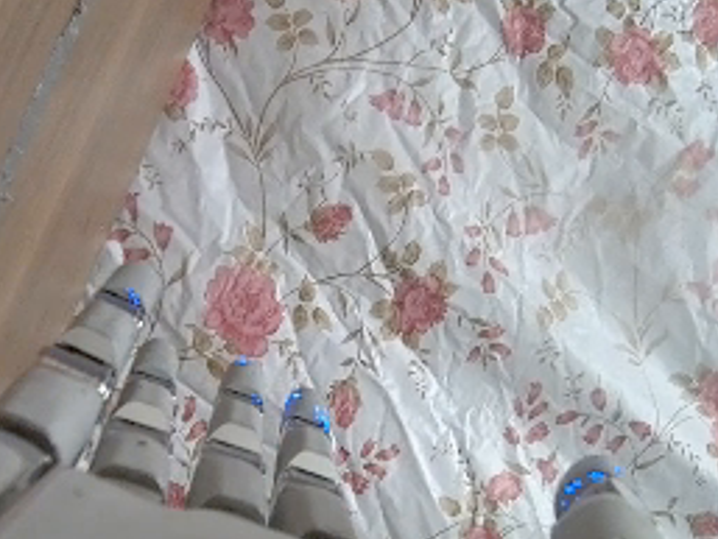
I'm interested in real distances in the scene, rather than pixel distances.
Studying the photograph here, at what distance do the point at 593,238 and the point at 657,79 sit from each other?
158 mm

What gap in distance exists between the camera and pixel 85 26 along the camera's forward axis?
0.347 meters

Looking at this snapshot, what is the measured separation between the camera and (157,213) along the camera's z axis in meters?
0.579

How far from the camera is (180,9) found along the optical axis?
528 mm

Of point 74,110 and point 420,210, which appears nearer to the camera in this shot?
point 74,110

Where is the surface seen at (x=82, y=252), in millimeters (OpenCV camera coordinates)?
(-224, -11, 493)

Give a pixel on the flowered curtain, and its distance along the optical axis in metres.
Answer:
(576, 149), 0.681 metres

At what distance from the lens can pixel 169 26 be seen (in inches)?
20.28

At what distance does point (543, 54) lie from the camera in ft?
2.229

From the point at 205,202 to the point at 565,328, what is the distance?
37.9cm

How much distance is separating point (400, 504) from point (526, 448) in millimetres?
147

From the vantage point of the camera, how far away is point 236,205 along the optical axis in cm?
60.7

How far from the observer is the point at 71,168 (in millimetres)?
402

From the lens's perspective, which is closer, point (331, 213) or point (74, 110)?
point (74, 110)

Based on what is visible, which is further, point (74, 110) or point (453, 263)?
point (453, 263)

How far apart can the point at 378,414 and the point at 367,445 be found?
0.030m

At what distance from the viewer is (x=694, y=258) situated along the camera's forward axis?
0.691 meters

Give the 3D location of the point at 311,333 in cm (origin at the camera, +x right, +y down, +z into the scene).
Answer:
(-4.8, 6.0, 60.2)
